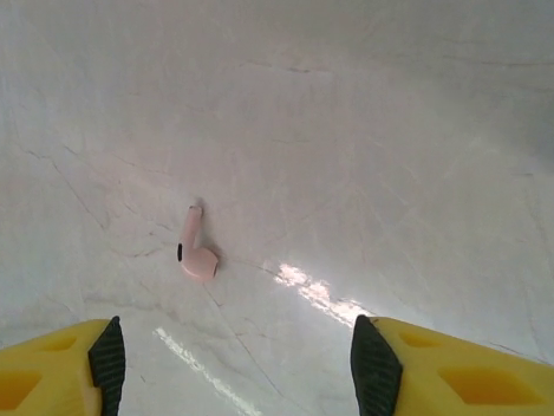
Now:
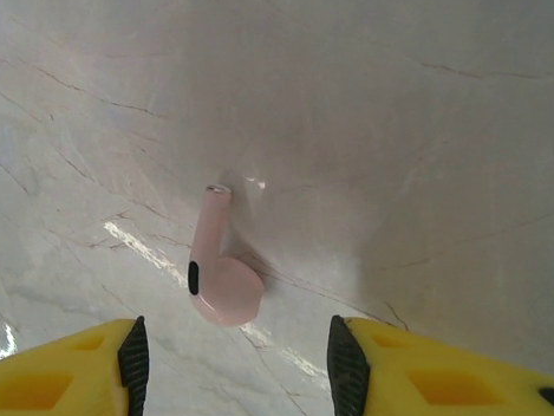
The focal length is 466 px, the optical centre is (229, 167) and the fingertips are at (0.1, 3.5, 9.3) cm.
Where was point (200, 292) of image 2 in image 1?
[183, 260]
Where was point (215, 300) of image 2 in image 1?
[191, 266]
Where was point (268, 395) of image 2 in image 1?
[227, 339]
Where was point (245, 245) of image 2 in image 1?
[210, 240]
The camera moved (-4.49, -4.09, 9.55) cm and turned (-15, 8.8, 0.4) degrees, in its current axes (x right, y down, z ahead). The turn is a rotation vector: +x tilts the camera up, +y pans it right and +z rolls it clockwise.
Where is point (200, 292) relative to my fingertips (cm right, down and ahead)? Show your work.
In image 1: (183, 260)
Lens distortion: small
Without the rotation = (183, 260) rotated by (15, -8.8, -0.4) degrees = (110, 138)
Disparity in y = 138 − 292 = -154 px
Pixels from centre = 138 − 167 = -29 px
Depth = (focal length × move down − pixels from centre × move ahead) ÷ disparity = (466 × (-4.09) − (-29) × 9.55) ÷ (-154) = (-1905.94 − (-276.95)) ÷ (-154) = -1628.99 ÷ (-154) = 10.6 cm
Right of the camera = (x − centre x) × depth ÷ focal length = (200 − 229) × 10.6 ÷ 466 = -0.7 cm
Down from the camera = (y − centre y) × depth ÷ focal length = (292 − 167) × 10.6 ÷ 466 = 2.8 cm
From the fingertips = (right, down, depth) − fingertips = (-0.7, 2.8, 10.6) − (0.1, 3.5, 9.3) = (-0.8, -0.7, 1.3) cm
Between the fingers? maybe
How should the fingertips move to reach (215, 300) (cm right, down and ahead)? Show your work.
In image 1: (191, 266)
Lens distortion: small
Without the rotation = (191, 266) rotated by (15, -8.8, -0.4) degrees = (119, 144)
Disparity in y = 144 − 300 = -156 px
Pixels from centre = 144 − 167 = -23 px
Depth = (focal length × move down − pixels from centre × move ahead) ÷ disparity = (466 × (-4.09) − (-23) × 9.55) ÷ (-156) = (-1905.94 − (-219.65)) ÷ (-156) = -1686.29 ÷ (-156) = 10.8 cm
Right of the camera = (x − centre x) × depth ÷ focal length = (215 − 229) × 10.8 ÷ 466 = -0.3 cm
Down from the camera = (y − centre y) × depth ÷ focal length = (300 − 167) × 10.8 ÷ 466 = 3.1 cm
From the fingertips = (right, down, depth) − fingertips = (-0.3, 3.1, 10.8) − (0.1, 3.5, 9.3) = (-0.4, -0.4, 1.5) cm
Between the fingers? no
